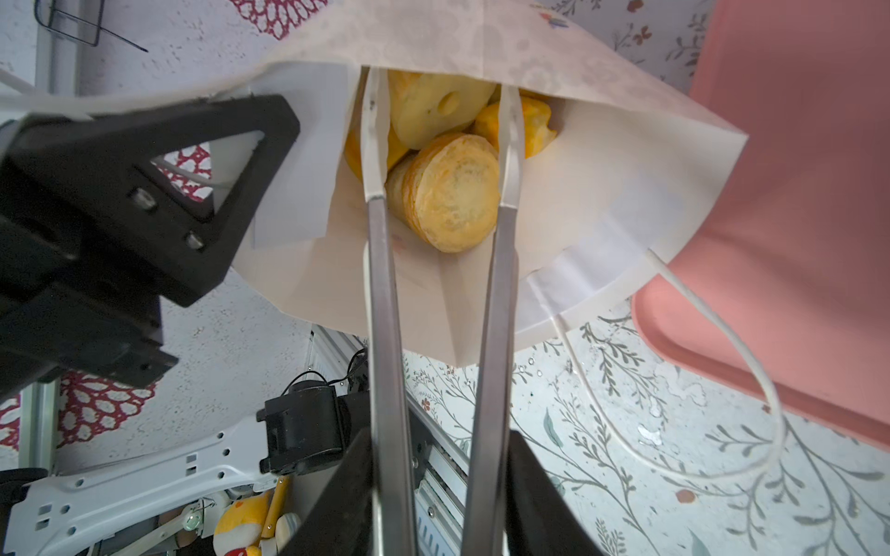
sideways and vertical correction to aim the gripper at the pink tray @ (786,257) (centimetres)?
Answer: That's 18.8 centimeters to the right and 1.8 centimeters up.
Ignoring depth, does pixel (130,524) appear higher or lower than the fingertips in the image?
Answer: Pixel (130,524) is lower in the image.
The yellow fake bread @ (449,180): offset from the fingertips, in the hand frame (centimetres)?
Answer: 0.7 centimeters to the right, 5.0 centimeters up and 12.3 centimeters forward in the hand's frame.
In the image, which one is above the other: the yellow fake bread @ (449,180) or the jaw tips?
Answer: In the image, the yellow fake bread @ (449,180) is above the jaw tips.
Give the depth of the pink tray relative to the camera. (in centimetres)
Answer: About 16.8 centimeters.
